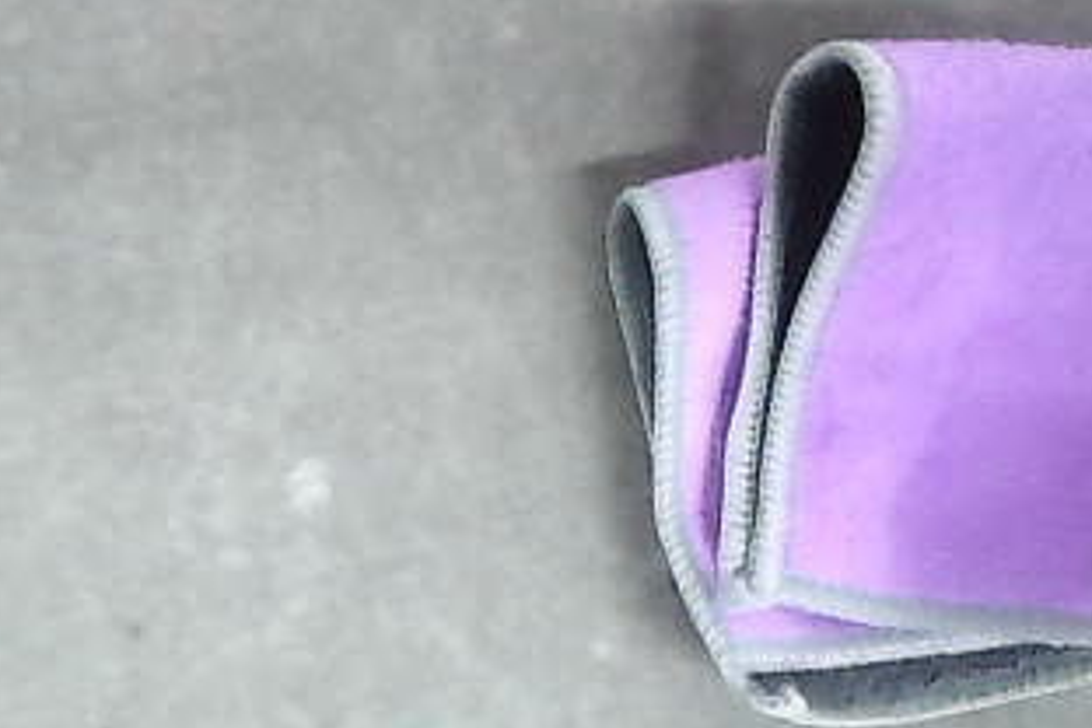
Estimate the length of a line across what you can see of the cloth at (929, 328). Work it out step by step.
Actual span: about 13.5 cm
Endpoints: (929, 43), (929, 715)
Span in pixels = 715 - 43 = 672 px
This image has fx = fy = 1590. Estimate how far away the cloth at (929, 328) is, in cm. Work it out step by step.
Distance = focal length * actual span / span in pixels = 1590 * 13.5 / 672 = 31.9 cm
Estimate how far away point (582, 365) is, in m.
0.33
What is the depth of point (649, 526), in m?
0.33
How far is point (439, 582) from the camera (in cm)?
32.0
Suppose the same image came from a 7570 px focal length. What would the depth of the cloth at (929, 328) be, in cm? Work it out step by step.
Distance = focal length * actual span / span in pixels = 7570 * 13.5 / 672 = 152.1 cm
